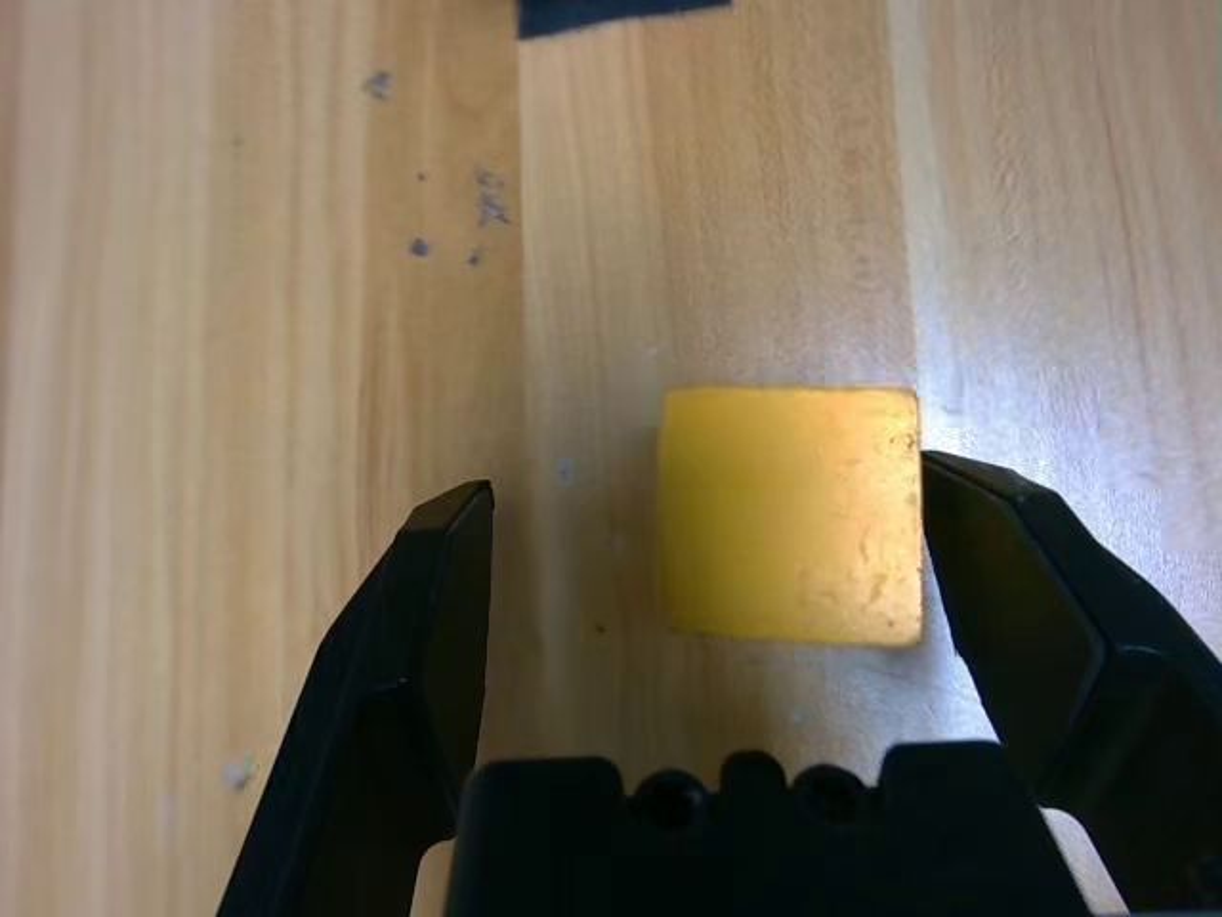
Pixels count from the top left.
- Hey, how wide's the yellow block at (x=791, y=514)?
- About 4cm.
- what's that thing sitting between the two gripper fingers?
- it's a yellow block with a square top.
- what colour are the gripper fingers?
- black
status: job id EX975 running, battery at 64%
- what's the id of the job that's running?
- EX975
- Need depth of the yellow block at (x=791, y=514) from the camera.
- That's 11cm.
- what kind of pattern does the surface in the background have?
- it has a wood grain with streaks running up and down the picture.
